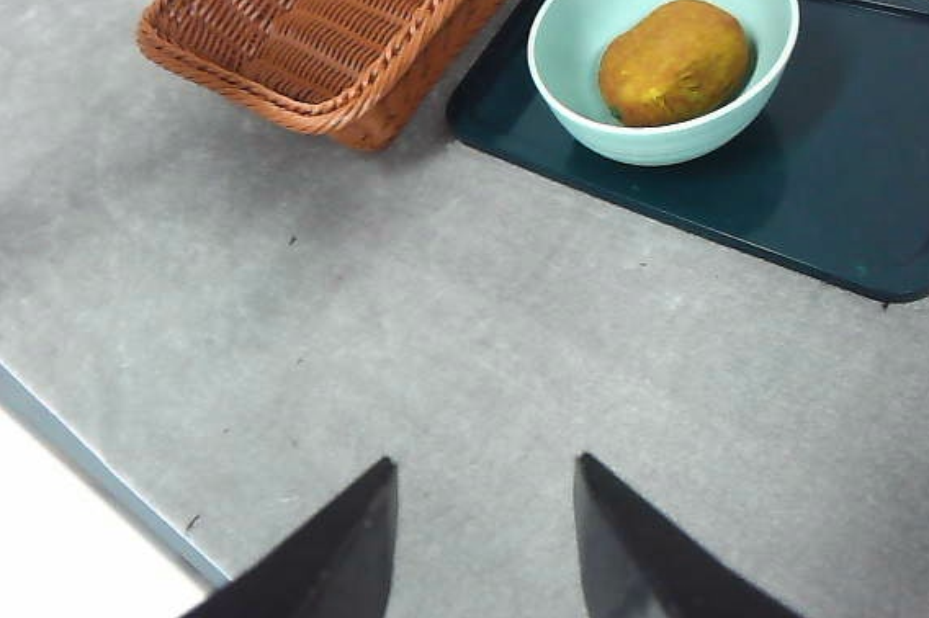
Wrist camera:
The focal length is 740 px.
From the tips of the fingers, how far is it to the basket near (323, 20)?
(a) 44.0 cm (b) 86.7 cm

a

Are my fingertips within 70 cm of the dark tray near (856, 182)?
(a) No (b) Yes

b

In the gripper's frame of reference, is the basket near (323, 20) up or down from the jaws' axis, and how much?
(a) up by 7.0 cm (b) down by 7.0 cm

a

